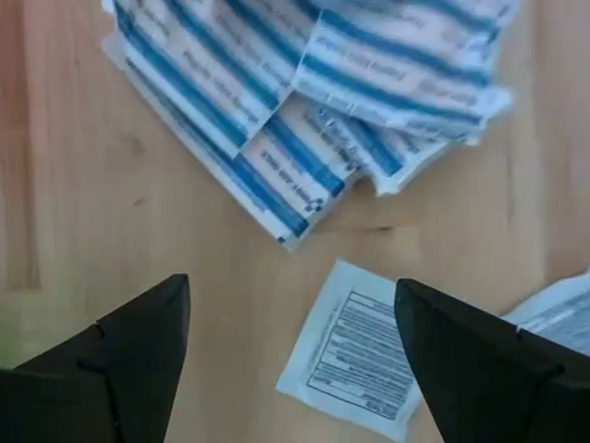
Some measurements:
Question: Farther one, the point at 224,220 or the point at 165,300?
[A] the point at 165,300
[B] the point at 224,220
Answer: [B] the point at 224,220

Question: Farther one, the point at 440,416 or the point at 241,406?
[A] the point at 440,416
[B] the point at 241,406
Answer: [B] the point at 241,406

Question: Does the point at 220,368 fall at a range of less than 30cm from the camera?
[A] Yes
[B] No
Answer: [A] Yes

